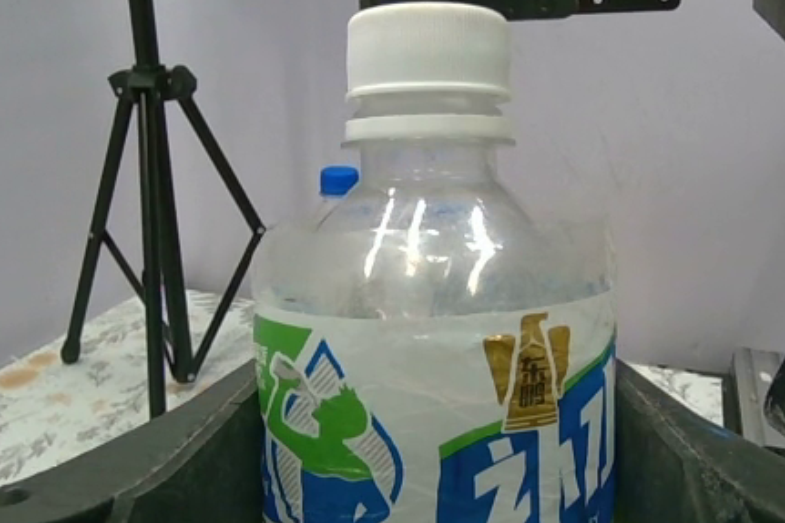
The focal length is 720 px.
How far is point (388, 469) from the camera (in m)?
0.107
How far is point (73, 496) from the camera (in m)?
0.076
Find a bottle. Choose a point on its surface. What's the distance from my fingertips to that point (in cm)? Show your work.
Where the fingertips would meet: at (443, 370), depth ≈ 14.9 cm
Bottle: at (434, 330), depth ≈ 10.4 cm
Forward = object depth − fingertip depth = 10.4 − 14.9 = -4.5 cm
Right of the fingertips ≈ -0.1 cm
Down from the fingertips ≈ -1.1 cm
Total distance = √(forward² + right² + down²) = √((-4.5)² + (-0.1)² + (-1.1)²) = 4.6 cm
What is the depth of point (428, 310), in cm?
10.4
